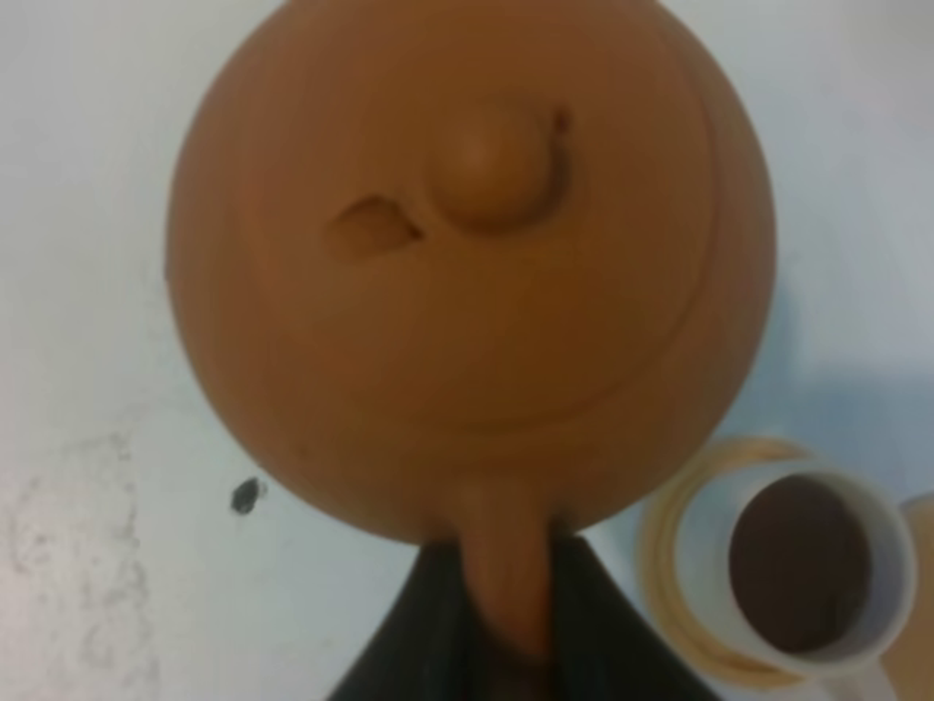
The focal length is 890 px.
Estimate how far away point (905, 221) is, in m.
0.29
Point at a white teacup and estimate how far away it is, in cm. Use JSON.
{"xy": [848, 668], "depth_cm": 22.7}
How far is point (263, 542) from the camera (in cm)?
25.5
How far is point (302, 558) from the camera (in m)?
0.26
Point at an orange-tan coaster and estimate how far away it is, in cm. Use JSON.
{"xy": [727, 456], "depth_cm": 26.8}
